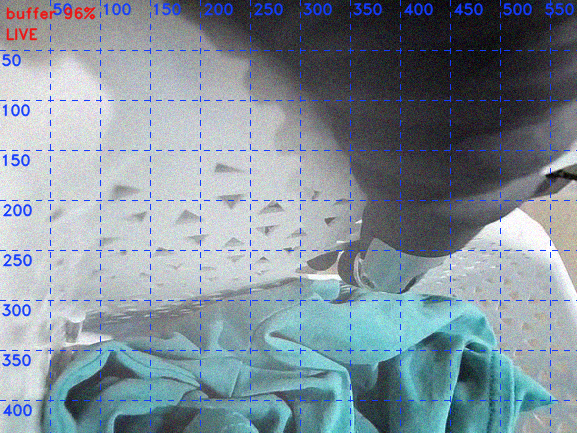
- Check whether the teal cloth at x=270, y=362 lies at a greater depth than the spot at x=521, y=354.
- no
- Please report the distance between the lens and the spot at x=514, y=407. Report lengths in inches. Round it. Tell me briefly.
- Approximately 5 inches.
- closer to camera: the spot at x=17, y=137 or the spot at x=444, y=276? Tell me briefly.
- The spot at x=17, y=137 is in front.
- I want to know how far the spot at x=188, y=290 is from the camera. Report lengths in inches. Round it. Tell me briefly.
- Maybe 4 inches.
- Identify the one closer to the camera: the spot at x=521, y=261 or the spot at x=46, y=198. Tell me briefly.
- Going with the spot at x=46, y=198.
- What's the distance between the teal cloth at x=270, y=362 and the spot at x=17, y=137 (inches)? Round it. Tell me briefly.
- approx 4 inches
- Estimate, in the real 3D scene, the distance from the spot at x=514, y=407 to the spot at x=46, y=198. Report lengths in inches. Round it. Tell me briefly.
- approx 8 inches
